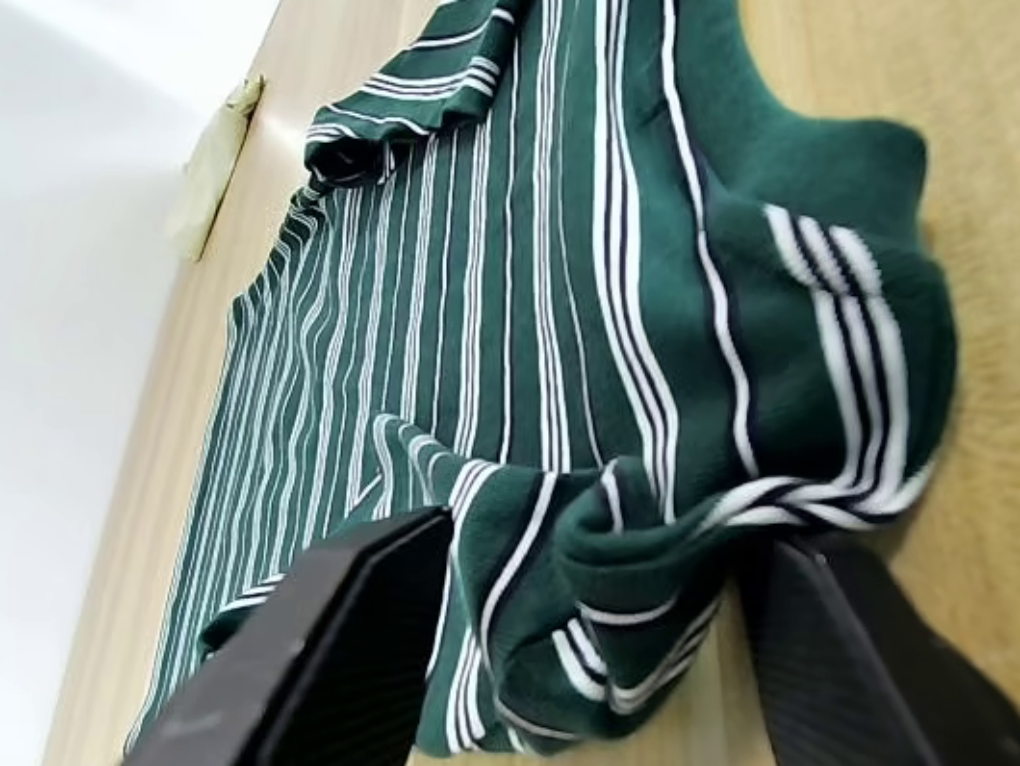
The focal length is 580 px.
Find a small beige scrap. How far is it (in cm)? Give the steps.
Position in the image: (191, 203)
Endpoints: (177, 252), (241, 83)
Apparent size = √((241 - 177)² + (252 - 83)²) = 181 px
Physical size ≈ 19.0 cm
Depth = focal length · physical size / apparent size = 580 · 19.0 / 181 = 60.9 cm
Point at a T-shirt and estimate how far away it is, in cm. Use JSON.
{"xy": [605, 305], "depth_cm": 12.7}
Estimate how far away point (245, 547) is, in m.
0.286
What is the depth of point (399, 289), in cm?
22.9
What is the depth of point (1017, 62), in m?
0.090
